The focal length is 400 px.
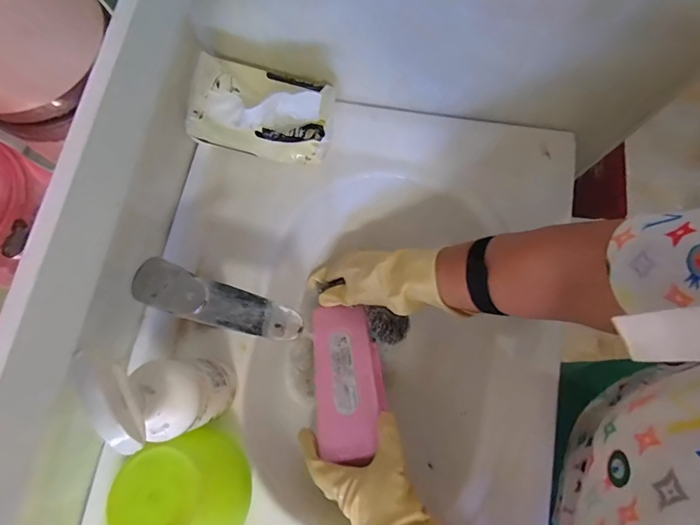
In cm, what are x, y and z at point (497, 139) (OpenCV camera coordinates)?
(18.6, -15.5, 51.3)

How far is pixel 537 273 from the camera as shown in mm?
324

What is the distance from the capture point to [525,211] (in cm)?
50.4

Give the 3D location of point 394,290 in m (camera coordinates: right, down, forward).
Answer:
(0.050, 0.032, 0.457)

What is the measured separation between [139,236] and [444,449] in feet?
1.44

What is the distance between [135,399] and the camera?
0.965ft

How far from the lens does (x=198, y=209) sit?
0.51 m

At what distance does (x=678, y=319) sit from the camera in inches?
7.54

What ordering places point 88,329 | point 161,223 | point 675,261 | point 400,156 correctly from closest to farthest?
point 675,261, point 88,329, point 161,223, point 400,156

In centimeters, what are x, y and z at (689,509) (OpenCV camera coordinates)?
(16.0, 11.7, 19.3)

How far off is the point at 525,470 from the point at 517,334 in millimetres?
144

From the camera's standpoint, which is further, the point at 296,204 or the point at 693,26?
the point at 296,204

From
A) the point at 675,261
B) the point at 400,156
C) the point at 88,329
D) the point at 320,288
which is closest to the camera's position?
the point at 675,261

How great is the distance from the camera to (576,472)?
1.322 ft

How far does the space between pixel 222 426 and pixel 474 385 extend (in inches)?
11.97

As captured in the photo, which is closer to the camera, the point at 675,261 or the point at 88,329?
the point at 675,261

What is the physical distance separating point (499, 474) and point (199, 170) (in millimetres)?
501

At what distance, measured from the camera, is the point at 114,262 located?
431 mm

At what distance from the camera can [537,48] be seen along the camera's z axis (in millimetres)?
393

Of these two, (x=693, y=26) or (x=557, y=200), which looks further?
(x=557, y=200)

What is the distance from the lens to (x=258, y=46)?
18.68 inches

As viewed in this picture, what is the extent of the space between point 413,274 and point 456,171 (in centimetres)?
16.3

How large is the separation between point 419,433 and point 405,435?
0.066ft
